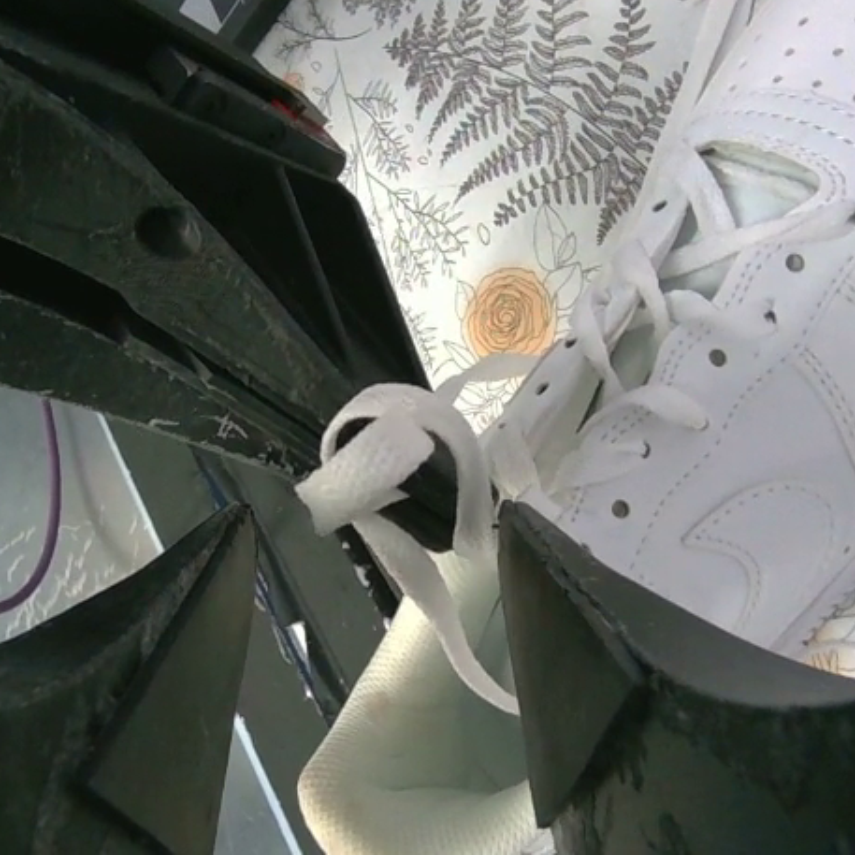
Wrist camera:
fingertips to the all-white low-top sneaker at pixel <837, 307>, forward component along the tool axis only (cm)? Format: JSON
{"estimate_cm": 4.5}
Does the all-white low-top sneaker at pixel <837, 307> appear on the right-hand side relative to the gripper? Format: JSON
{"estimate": true}
